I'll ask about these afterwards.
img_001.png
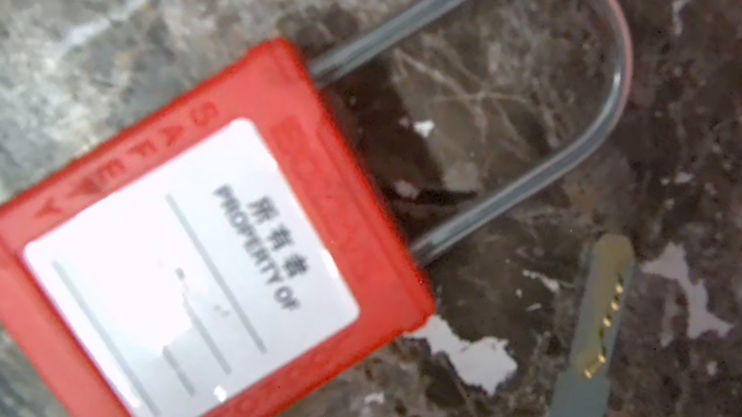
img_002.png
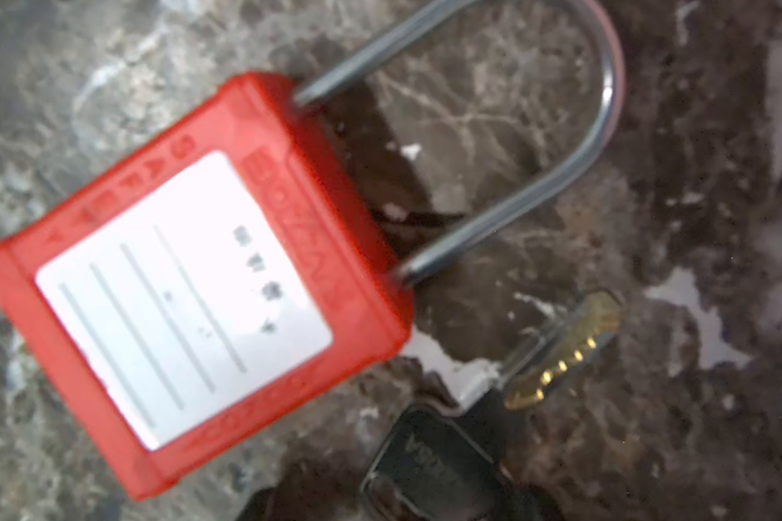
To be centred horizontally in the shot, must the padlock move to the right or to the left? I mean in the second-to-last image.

right

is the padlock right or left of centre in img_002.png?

left

